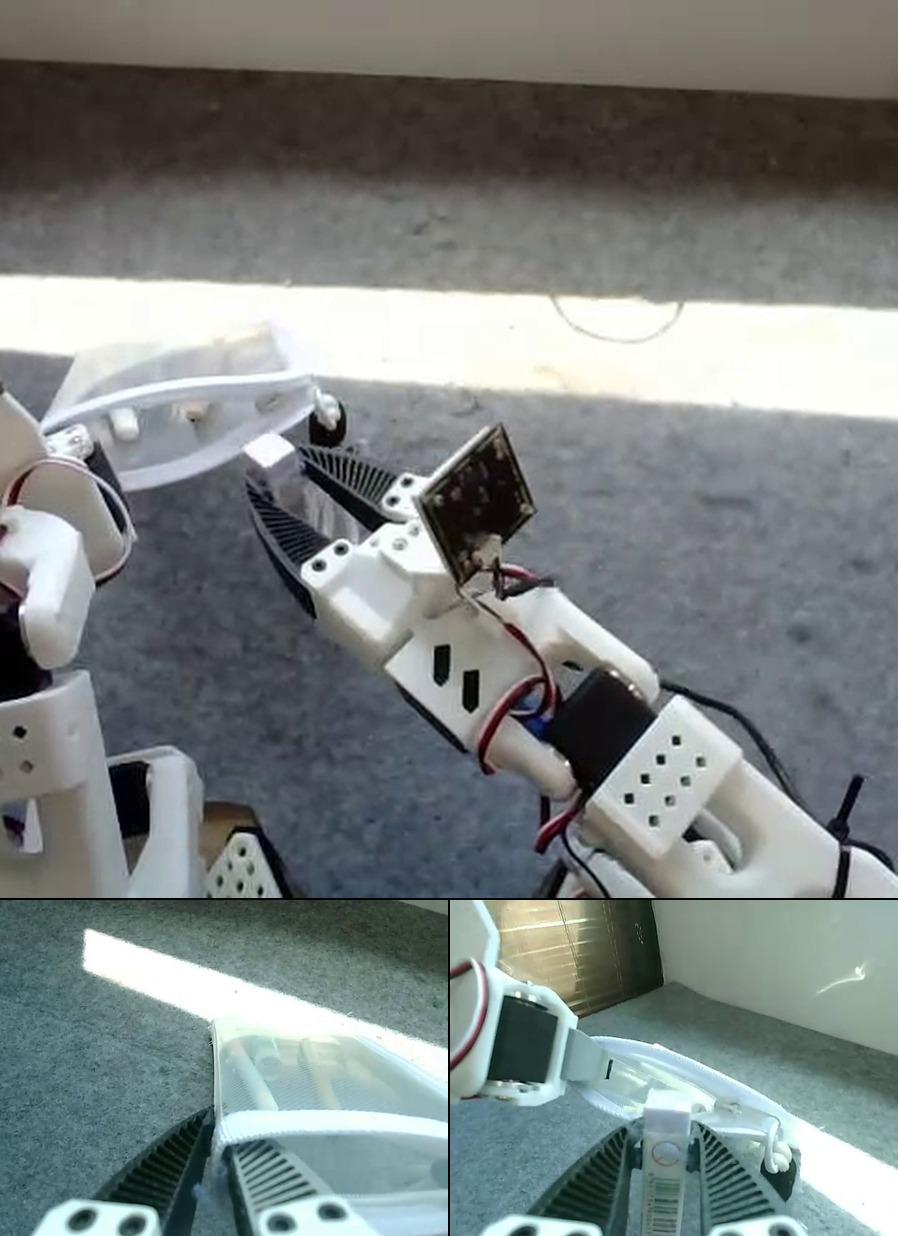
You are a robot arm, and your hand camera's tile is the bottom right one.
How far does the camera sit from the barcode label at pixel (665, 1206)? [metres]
I'd say 0.124 metres.
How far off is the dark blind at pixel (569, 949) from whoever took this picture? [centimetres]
I'd say 63.4 centimetres.
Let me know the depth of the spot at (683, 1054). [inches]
Close to 19.2 inches.
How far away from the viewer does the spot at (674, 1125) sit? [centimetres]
Roughly 11.1 centimetres from the viewpoint.
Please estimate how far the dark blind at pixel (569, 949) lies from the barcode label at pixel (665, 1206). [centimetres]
About 62.8 centimetres.
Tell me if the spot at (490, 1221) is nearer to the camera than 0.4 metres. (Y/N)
Y.
